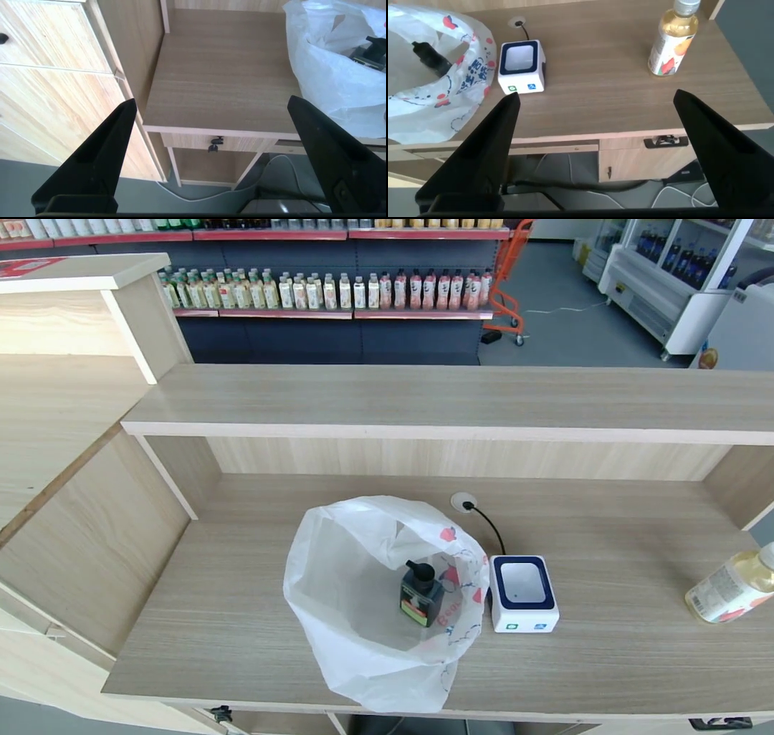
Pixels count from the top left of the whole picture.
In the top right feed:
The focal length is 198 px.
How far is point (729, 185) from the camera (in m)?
0.078
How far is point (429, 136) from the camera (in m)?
0.391
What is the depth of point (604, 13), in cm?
62.1
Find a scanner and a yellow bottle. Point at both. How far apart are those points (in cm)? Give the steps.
Scanner: pixel (522, 66), depth ≈ 44.4 cm
Yellow bottle: pixel (672, 39), depth ≈ 37.5 cm
Offset across the image ≈ 30.7 cm
Depth offset = 44.4 - 37.5 = 6.9 cm
Straight-line distance = √(offset across the image² + depth offset²) = √(30.7² + 6.9²) = 31.5 cm
